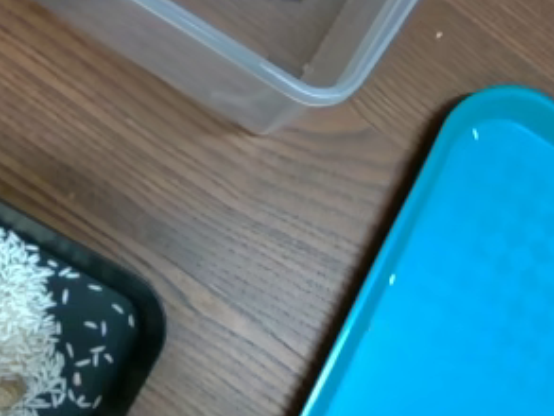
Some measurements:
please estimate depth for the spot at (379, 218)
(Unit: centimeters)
Roughly 33.6 centimeters from the viewpoint.
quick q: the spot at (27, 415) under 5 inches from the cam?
no
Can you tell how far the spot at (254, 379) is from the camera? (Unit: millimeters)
Around 306 millimeters.
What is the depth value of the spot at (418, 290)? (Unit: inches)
Roughly 13.2 inches from the viewpoint.
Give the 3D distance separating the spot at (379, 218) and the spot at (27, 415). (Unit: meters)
Close to 0.203 meters.
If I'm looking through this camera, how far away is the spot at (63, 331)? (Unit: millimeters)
Estimated at 281 millimeters.
